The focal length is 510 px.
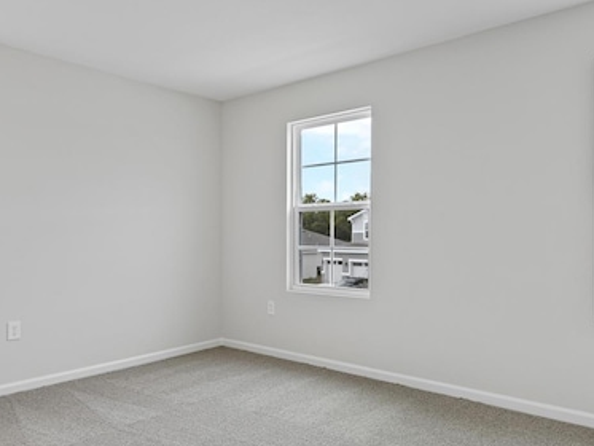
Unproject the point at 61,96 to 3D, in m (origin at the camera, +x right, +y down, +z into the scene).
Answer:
(-1.80, -0.96, 4.08)

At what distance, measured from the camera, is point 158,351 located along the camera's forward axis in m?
4.64

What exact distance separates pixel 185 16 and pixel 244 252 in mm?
2351

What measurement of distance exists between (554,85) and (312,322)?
102 inches

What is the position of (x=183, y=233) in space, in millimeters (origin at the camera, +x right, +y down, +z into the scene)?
(-1071, 109, 4927)

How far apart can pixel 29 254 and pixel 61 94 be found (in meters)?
1.24

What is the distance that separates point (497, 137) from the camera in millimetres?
3357

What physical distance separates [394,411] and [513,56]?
2418mm

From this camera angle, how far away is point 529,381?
10.3 feet

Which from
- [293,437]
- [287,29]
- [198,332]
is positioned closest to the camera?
[293,437]

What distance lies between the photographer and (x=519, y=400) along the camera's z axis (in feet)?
10.4

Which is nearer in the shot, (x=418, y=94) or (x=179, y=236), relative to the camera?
(x=418, y=94)

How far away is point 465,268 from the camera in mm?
3473

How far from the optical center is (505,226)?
3296 millimetres

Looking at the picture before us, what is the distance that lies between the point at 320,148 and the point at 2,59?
97.5 inches

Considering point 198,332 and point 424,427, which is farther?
point 198,332

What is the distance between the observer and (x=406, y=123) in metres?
3.84

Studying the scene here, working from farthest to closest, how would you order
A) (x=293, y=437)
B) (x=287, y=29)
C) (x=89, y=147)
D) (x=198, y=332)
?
(x=198, y=332), (x=89, y=147), (x=287, y=29), (x=293, y=437)

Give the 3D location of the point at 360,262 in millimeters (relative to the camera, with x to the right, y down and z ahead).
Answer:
(535, 331, 4227)

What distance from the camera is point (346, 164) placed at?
14.4 feet

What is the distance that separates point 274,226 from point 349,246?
0.83 meters

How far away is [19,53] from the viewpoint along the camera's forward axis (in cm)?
387
